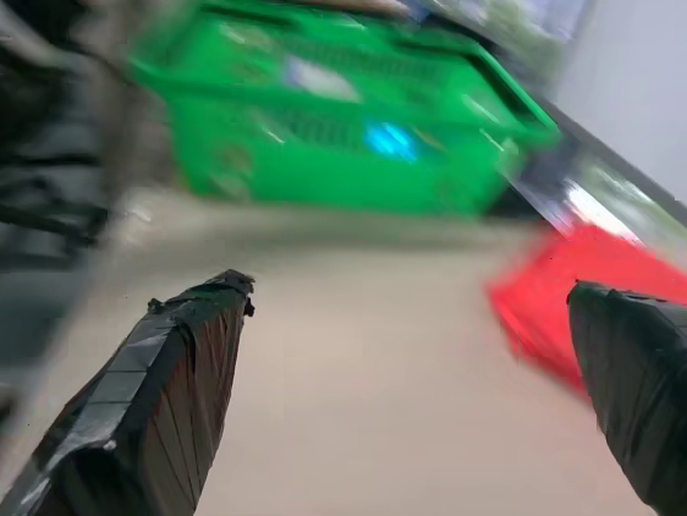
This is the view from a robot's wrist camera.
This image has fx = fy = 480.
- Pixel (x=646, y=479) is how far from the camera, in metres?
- About 0.074 m.
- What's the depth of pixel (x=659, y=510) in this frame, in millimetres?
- The depth is 72 mm.
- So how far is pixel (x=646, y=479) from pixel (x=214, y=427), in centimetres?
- I get 7.0 cm.
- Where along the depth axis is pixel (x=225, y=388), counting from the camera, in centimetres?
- About 9.2 cm from the camera.
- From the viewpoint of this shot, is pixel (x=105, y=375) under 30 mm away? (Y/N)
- N
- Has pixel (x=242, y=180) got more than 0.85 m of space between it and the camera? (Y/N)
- N
